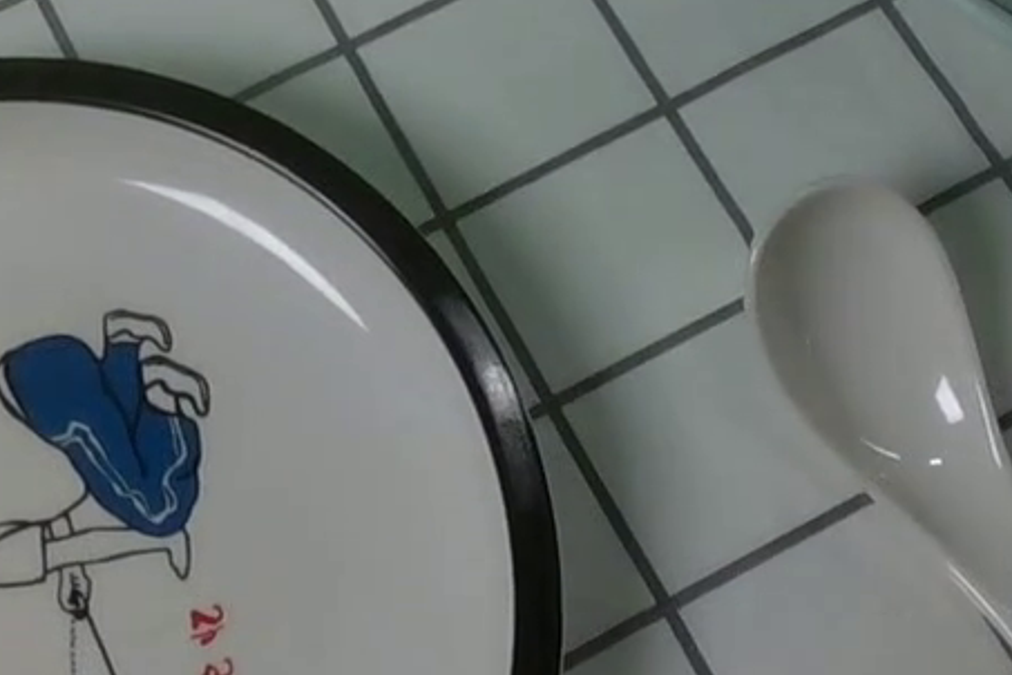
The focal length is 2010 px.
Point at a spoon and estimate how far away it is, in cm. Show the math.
Location: (856, 291)
Edges: (814, 192), (965, 594)
Span in the image = √((965 − 814)² + (594 − 192)²) = 429 px
True span ≈ 7.2 cm
Depth = focal length × true span ÷ span in the image = 2010 × 7.2 ÷ 429 = 33.7 cm
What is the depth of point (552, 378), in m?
0.360
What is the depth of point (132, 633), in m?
0.338
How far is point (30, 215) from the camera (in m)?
0.361
